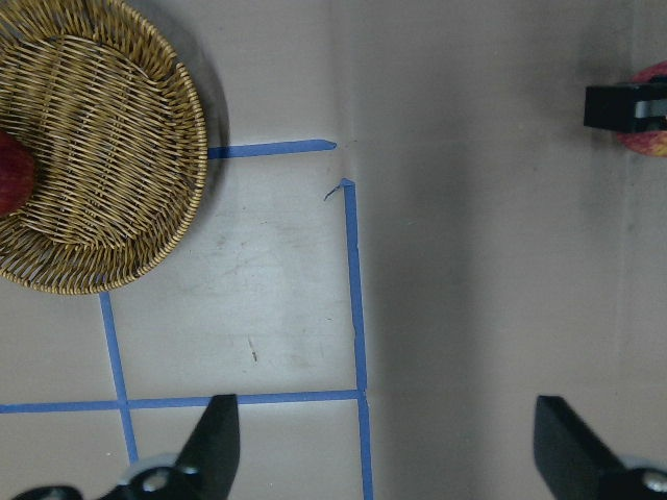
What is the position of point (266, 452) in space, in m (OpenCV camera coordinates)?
(-0.071, 0.201, 0.475)

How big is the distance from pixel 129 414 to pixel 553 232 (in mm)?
433

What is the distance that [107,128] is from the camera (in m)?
0.410

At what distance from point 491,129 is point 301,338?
0.249 metres

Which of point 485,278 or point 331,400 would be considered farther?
point 331,400

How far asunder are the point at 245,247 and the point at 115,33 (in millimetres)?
201

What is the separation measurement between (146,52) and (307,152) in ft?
0.492

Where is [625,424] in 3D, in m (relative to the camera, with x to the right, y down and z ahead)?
(0.274, 0.167, 0.457)

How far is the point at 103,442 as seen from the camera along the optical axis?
1.571ft

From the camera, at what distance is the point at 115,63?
398mm

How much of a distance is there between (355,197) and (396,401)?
0.198 m

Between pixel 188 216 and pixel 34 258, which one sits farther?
pixel 34 258

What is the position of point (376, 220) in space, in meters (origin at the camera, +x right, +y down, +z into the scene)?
(0.034, -0.025, 0.425)

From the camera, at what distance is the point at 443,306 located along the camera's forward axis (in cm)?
43.9

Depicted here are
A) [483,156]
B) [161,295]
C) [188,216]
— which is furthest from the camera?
[161,295]

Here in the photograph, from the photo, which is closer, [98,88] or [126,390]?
[98,88]

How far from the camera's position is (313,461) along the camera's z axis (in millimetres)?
475

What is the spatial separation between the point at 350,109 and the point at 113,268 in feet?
0.805

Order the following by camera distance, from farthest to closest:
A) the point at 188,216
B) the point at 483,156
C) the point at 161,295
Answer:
the point at 161,295, the point at 483,156, the point at 188,216

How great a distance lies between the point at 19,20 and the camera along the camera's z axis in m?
0.381

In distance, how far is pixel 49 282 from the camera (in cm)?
41.2

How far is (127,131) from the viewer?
0.411 meters

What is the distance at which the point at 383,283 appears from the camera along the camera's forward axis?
43.6 centimetres
